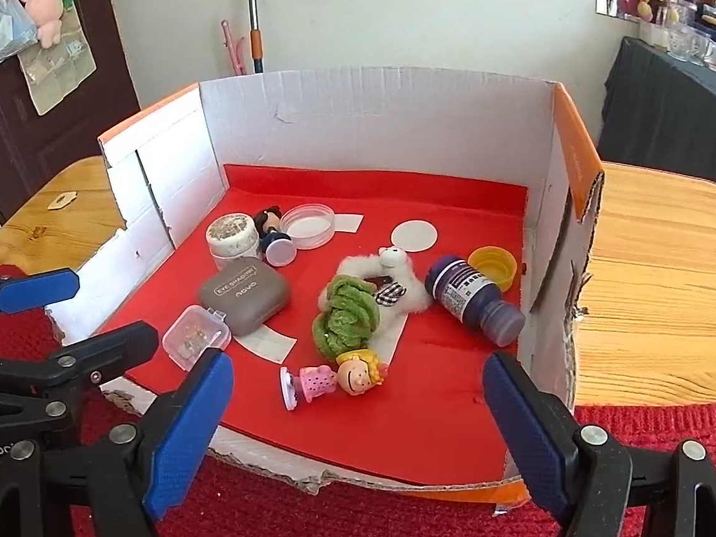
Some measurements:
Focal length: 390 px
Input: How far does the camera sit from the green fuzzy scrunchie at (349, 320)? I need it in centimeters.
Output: Roughly 18.4 centimeters from the viewpoint.
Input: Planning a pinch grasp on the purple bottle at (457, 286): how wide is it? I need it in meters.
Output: Around 0.026 meters, I'd say.
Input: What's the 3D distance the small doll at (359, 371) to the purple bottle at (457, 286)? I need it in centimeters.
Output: Approximately 6.8 centimeters.
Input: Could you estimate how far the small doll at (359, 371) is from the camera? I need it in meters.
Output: It's about 0.168 meters away.
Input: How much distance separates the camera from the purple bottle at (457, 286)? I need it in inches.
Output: It's roughly 7.7 inches from the lens.
